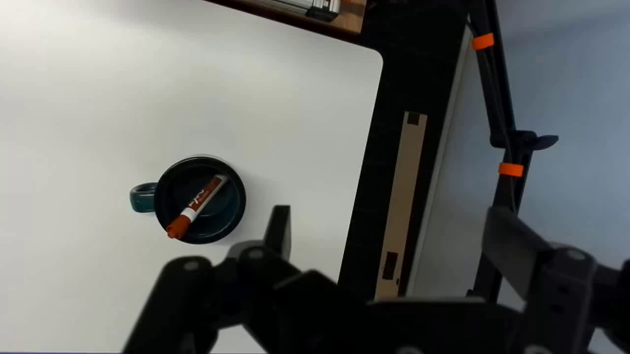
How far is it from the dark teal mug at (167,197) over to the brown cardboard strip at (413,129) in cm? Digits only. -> 117.9
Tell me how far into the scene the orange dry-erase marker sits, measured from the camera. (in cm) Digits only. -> 40.6
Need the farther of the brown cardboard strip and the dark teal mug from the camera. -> brown cardboard strip
